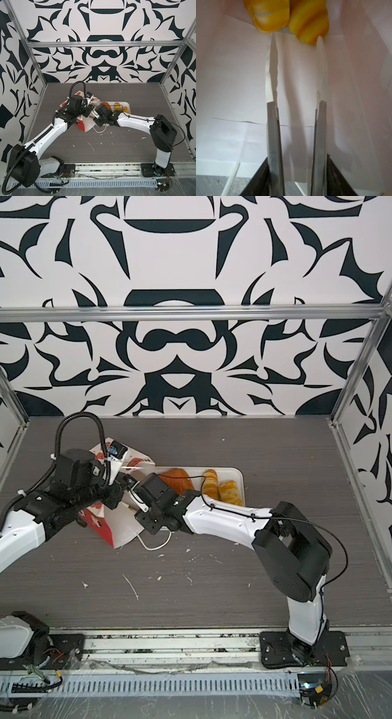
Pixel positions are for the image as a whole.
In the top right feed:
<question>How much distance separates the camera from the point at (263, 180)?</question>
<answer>0.07 m</answer>
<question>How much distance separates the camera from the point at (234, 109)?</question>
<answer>0.15 m</answer>
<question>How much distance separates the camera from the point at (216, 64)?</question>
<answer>0.17 m</answer>
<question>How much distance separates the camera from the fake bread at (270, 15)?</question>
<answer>0.18 m</answer>
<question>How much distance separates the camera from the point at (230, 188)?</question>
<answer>0.15 m</answer>
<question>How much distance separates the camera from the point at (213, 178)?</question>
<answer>0.15 m</answer>
